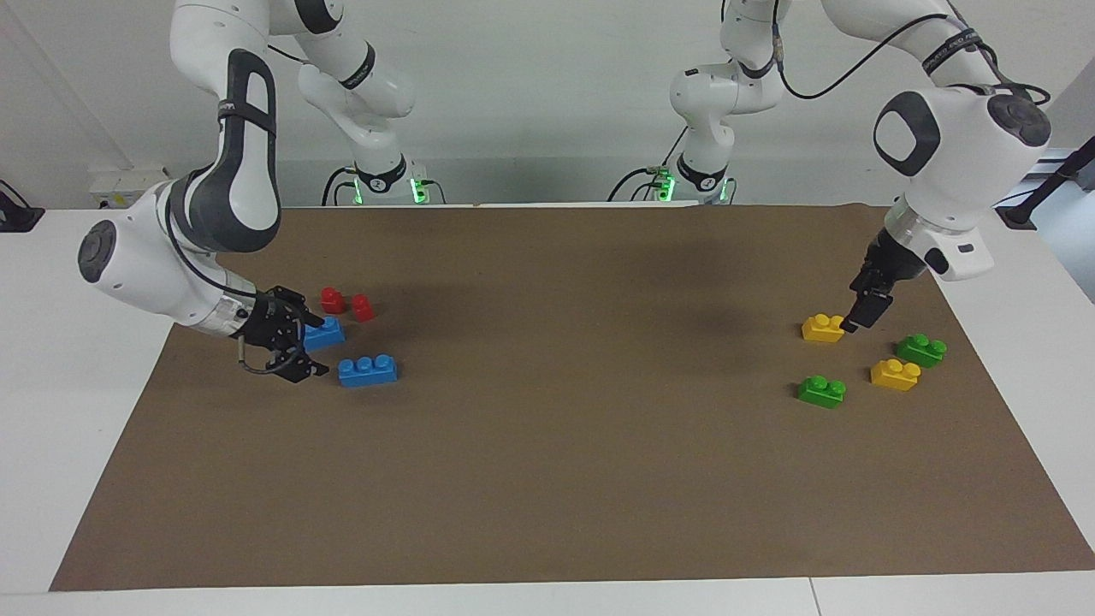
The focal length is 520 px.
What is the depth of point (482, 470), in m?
0.879
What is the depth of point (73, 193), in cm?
192.0
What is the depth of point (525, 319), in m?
1.060
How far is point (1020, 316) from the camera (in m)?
1.095
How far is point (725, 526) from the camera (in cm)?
83.5
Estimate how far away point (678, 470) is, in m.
0.886
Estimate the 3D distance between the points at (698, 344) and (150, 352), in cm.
104.8
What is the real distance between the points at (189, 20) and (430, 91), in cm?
108.9
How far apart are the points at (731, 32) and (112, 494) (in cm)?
135.9
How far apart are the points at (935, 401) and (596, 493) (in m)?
0.661
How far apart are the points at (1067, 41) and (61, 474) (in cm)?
275.4
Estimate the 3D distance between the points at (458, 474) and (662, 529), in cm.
34.2
